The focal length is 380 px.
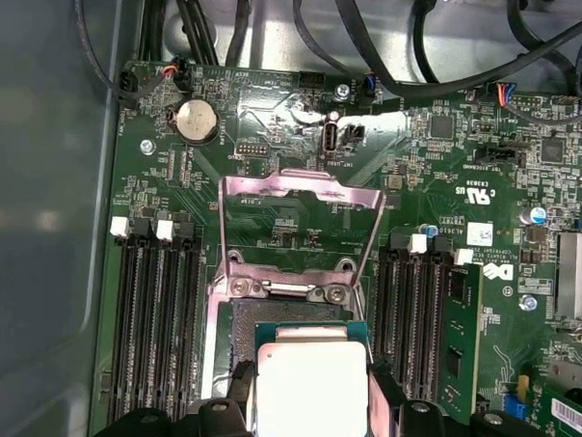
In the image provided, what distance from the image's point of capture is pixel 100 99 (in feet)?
0.581

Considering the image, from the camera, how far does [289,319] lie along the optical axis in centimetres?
18.3

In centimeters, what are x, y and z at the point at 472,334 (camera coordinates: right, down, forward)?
(7.6, 4.9, 16.0)

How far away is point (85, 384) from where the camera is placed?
0.180m

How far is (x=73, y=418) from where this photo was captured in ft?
0.578

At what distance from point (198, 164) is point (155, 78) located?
44mm

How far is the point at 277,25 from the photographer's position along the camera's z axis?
0.209m

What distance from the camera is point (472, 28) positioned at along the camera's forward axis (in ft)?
0.691

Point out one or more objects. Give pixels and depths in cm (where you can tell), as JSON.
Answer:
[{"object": "metal load plate", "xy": [301, 208], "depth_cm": 19.0}, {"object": "cpu", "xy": [310, 391], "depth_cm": 14.1}, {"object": "green motherboard", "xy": [445, 174], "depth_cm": 19.3}, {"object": "open socket", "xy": [261, 315]}]

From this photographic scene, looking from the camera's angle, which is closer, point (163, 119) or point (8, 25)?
point (8, 25)

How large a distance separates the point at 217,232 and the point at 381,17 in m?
0.147

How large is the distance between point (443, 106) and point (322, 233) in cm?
9.0

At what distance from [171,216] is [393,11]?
16.3cm

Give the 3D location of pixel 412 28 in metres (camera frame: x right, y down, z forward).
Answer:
(0.067, -0.105, 0.209)

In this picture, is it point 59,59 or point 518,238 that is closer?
point 59,59

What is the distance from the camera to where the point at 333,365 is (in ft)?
0.479

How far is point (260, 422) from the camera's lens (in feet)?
0.477

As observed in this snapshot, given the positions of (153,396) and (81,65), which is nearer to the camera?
(81,65)
